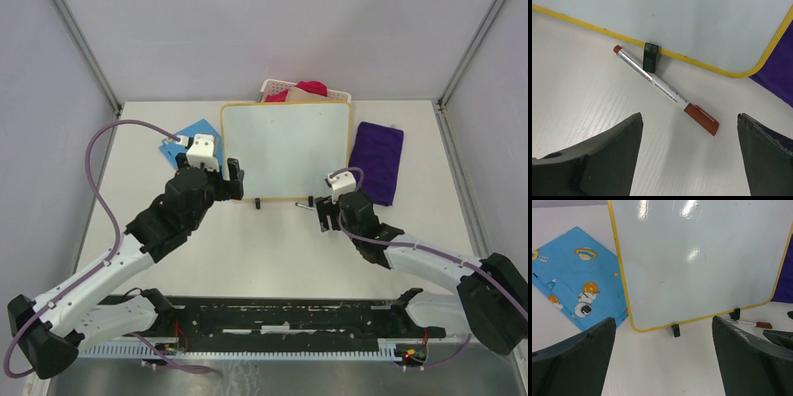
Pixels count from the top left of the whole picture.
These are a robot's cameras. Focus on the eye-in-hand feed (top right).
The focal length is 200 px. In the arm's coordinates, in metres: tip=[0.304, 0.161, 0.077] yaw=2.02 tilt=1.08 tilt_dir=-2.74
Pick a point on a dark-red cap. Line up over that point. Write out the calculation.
Dark-red cap: at (702, 119)
Spot straight below the gripper: (684, 121)
Gap right in the image ≈ 0.017 m
Gap up in the image ≈ 0.002 m
Image right, in the arm's axes = (cos(yaw), sin(yaw)) = (cos(2.02), sin(2.02)) = (-0.434, 0.901)
Image up, in the arm's axes = (-sin(yaw), cos(yaw)) = (-0.901, -0.434)
Move = gap right × image right + gap up × image up = 0.017 × (-0.434, 0.901) + 0.002 × (-0.901, -0.434) = (-0.009, 0.014) m
Target = tip + move = (0.304, 0.161) + (-0.009, 0.014) = (0.295, 0.175) m
Distance to move = √((-0.009)² + 0.014²) = 0.017 m
Lined up before moving (within 0.02 m)? 0.017 < 0.02, so yes
